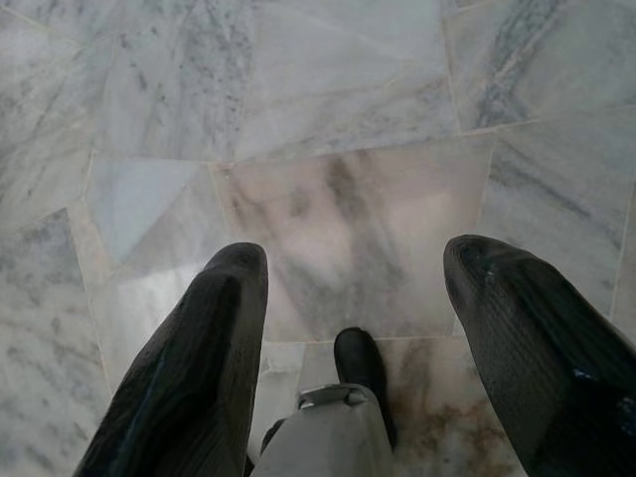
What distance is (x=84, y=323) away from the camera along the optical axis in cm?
78.1

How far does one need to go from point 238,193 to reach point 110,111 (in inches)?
13.68

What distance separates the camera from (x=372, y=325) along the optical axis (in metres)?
0.662

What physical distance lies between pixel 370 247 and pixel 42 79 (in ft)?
2.661

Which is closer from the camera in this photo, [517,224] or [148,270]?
[517,224]

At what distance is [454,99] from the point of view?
2.173 ft

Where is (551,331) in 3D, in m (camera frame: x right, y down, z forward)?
(0.035, 0.015, 0.060)

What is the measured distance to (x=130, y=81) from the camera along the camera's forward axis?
32.41 inches

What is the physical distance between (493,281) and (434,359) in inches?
23.98

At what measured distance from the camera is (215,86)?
30.33 inches

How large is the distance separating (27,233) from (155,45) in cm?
47.5

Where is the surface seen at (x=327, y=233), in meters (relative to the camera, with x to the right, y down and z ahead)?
(0.015, -0.002, 0.692)

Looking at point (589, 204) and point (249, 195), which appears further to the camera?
point (249, 195)

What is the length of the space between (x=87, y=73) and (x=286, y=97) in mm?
461

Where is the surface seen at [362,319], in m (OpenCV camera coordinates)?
(0.072, 0.141, 0.666)

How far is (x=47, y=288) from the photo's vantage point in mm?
812

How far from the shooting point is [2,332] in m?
0.829

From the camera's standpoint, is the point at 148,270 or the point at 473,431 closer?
the point at 473,431

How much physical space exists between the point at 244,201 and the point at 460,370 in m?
0.459

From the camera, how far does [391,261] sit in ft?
2.180

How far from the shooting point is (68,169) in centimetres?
83.6
